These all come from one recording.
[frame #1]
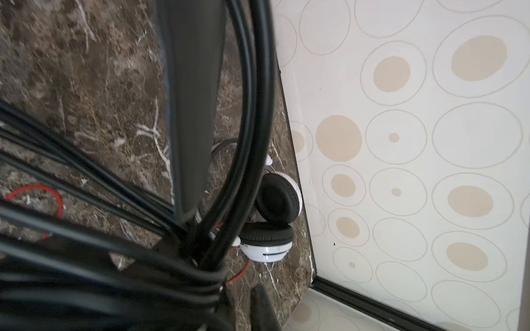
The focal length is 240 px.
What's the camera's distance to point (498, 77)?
~14.6 inches.
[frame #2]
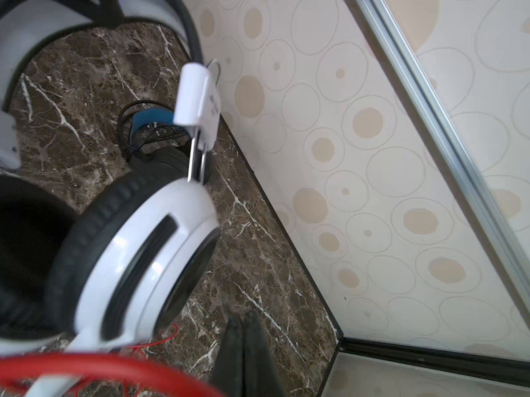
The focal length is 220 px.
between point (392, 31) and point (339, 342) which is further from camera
Point (339, 342).
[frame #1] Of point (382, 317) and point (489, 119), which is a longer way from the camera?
Point (382, 317).
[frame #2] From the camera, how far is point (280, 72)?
~21.6 inches.
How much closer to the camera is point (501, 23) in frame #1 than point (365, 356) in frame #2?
13.4 inches.
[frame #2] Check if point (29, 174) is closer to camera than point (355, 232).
Yes.
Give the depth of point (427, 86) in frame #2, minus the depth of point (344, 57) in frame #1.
-3.6 inches.
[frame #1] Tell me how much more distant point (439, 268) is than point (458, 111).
~4.6 inches.
